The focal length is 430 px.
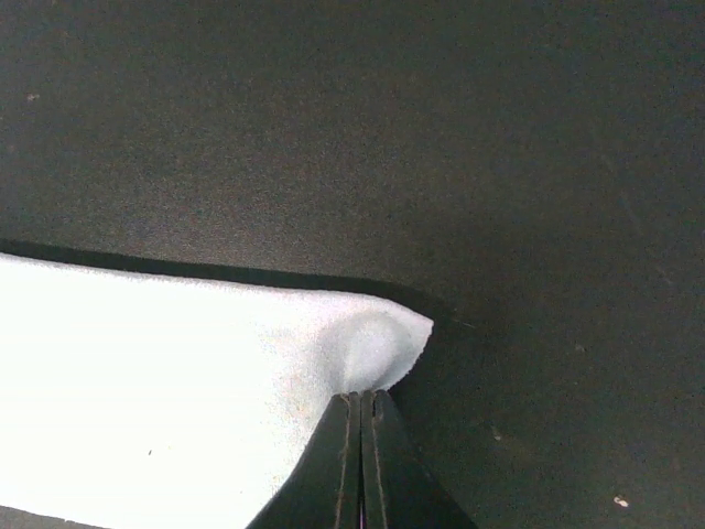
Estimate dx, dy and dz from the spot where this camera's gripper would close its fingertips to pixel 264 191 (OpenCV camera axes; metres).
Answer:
(-0.021, -0.050, 0.000)

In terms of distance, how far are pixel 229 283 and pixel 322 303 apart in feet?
0.072

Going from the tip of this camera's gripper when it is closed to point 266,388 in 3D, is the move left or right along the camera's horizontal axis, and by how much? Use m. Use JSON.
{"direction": "left", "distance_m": 0.021}

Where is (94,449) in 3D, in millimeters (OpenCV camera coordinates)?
(-61, 44, 102)

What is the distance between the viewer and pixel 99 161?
3.95 inches

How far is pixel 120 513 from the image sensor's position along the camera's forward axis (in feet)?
0.339

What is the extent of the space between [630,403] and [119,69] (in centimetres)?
13.4

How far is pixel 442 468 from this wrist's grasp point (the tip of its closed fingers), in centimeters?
2.2

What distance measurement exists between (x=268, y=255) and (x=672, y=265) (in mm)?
84

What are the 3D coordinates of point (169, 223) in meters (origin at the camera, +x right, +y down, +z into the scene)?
(-0.041, -0.010, 0.099)

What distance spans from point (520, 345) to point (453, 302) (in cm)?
1.7

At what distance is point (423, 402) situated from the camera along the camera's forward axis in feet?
0.312

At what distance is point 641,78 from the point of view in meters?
0.084

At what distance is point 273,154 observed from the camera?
0.095 meters

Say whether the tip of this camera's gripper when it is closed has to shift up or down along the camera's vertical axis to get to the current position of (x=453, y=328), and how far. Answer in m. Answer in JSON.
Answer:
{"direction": "up", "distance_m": 0.020}

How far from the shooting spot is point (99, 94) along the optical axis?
0.099 meters

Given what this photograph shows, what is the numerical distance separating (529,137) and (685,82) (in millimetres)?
31

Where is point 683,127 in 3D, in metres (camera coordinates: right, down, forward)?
(0.066, -0.027, 0.084)

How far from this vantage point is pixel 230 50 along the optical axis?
94 millimetres

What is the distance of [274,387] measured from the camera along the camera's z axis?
0.311 feet

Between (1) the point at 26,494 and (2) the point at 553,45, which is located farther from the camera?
(1) the point at 26,494

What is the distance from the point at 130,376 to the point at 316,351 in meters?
0.044

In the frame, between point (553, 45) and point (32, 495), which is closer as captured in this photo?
point (553, 45)

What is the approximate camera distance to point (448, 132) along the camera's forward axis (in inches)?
3.53
